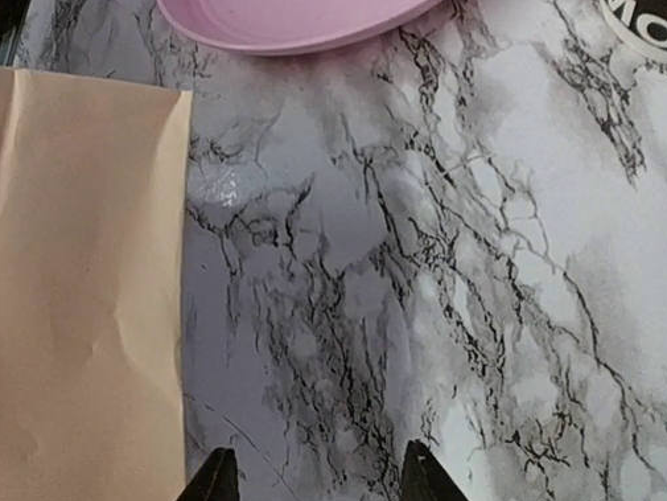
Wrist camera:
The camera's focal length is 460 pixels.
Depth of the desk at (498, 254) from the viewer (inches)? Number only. 6.4
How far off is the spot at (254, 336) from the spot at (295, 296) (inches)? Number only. 1.0
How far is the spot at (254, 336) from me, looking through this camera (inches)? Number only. 7.3
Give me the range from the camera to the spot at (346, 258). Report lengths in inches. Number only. 7.1
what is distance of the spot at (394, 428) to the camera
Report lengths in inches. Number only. 6.4
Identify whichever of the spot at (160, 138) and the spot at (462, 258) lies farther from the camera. spot at (462, 258)
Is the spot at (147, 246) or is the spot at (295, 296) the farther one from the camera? spot at (295, 296)
